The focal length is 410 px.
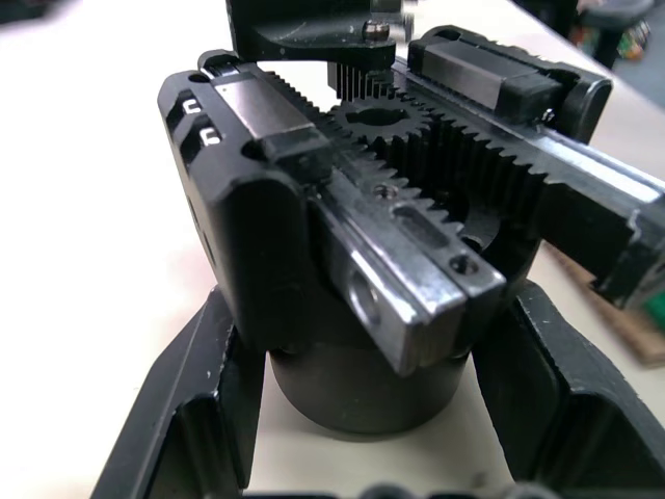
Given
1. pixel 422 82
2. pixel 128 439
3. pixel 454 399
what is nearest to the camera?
pixel 128 439

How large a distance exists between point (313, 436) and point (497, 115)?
0.243ft

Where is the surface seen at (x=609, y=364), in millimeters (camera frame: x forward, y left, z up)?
(63, -43, -18)

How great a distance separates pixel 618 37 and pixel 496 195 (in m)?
0.962

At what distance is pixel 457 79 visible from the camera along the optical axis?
0.072 m

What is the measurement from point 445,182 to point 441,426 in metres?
0.056

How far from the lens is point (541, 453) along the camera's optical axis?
0.208ft

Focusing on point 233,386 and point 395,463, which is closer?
point 233,386

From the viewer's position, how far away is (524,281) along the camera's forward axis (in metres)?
0.071

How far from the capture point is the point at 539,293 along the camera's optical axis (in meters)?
0.072

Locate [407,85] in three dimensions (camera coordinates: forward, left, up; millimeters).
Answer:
(78, -14, 31)

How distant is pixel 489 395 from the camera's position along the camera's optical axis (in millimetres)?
76

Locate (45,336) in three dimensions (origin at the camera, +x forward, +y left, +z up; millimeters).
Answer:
(112, 79, -24)

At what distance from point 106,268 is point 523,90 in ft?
0.421

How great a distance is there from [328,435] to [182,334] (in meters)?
0.042

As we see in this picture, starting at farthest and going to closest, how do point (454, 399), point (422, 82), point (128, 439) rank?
1. point (454, 399)
2. point (422, 82)
3. point (128, 439)

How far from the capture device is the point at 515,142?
6.2 centimetres

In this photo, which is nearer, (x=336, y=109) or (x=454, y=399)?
(x=336, y=109)

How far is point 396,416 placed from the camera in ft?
0.284

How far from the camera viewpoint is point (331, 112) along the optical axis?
74 millimetres

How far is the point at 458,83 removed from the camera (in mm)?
72
